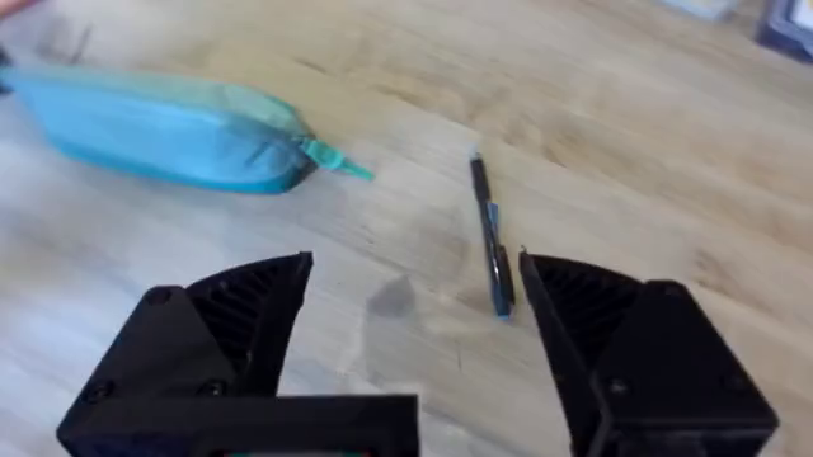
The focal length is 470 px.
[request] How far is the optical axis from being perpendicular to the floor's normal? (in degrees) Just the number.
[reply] 81
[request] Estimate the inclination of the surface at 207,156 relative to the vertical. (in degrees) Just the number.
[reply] 24
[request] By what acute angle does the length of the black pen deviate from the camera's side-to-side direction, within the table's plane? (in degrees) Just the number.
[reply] 82
